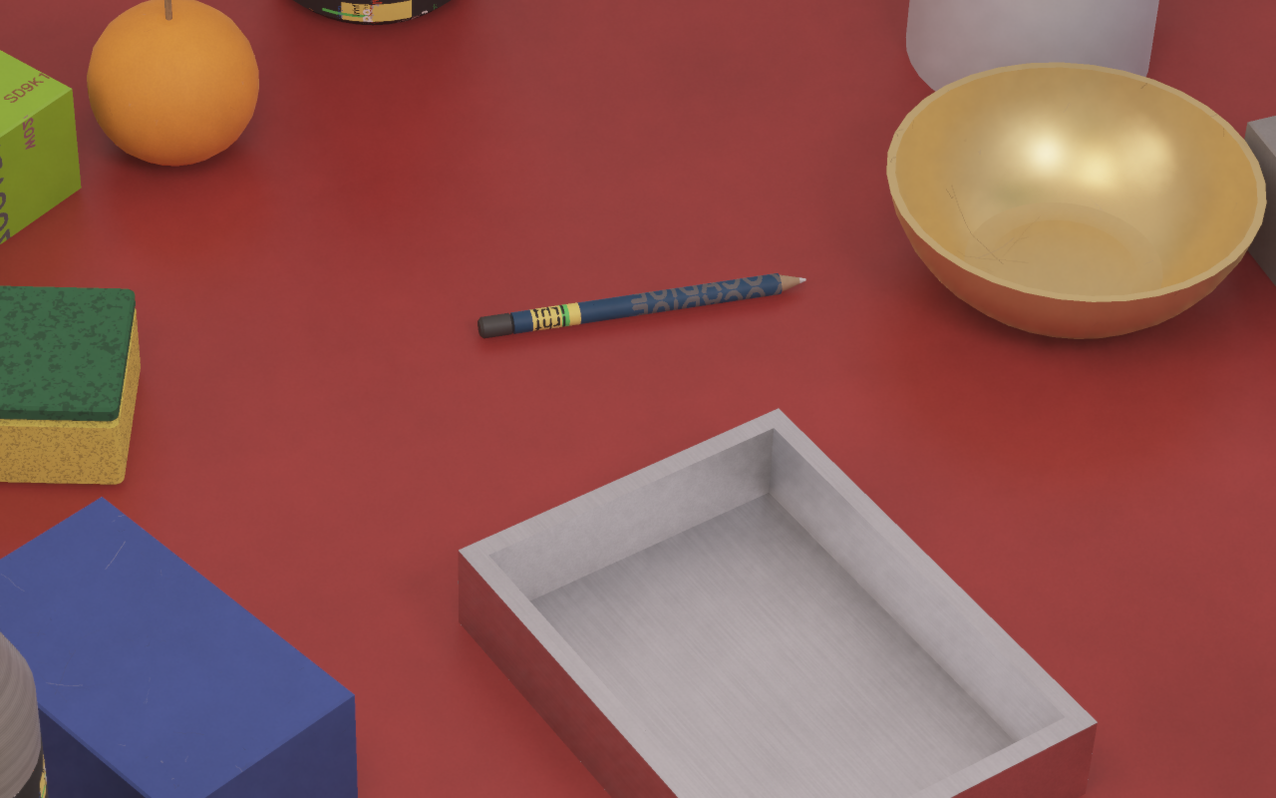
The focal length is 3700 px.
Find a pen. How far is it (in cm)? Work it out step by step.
Position in the image: (635, 304)
Opposite edges: (477, 328), (806, 279)
Size in pixels = √((806 - 477)² + (328 - 279)²) = 333 px
Actual size ≈ 11.6 cm
Depth = focal length · actual size / size in pixels = 3700 · 11.6 / 333 = 128.9 cm
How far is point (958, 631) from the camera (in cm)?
112.7
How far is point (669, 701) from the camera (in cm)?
113.0
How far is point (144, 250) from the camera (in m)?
1.283
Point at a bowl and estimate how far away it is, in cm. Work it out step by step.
Position in the image: (1074, 197)
Opposite edges: (890, 186), (1263, 216)
Size in pixels = √((1263 - 890)² + (216 - 186)²) = 374 px
Actual size ≈ 12.6 cm
Depth = focal length · actual size / size in pixels = 3700 · 12.6 / 374 = 124.7 cm
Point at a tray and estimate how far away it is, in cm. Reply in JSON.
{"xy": [763, 639], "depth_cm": 115.0}
